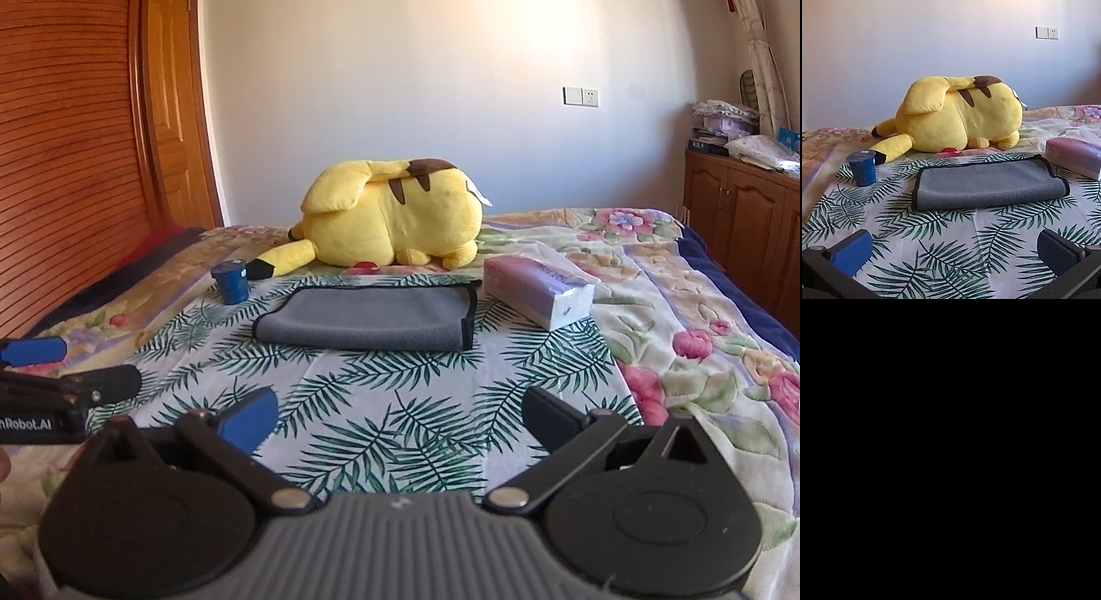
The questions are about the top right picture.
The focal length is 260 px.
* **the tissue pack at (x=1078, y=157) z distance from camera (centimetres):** 50.7
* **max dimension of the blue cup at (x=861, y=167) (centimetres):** 7.6
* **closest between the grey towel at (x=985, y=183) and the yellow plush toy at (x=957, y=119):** grey towel
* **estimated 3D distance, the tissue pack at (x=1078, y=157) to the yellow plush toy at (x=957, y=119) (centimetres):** 33.6
